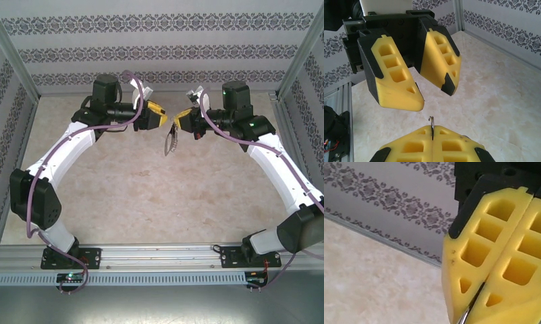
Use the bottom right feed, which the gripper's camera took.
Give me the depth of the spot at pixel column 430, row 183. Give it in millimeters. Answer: 686
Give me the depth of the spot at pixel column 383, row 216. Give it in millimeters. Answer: 747
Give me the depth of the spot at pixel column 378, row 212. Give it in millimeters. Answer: 742
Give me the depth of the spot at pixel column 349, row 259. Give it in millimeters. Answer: 587
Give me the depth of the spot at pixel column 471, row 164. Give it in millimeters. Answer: 159
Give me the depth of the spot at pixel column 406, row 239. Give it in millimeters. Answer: 776
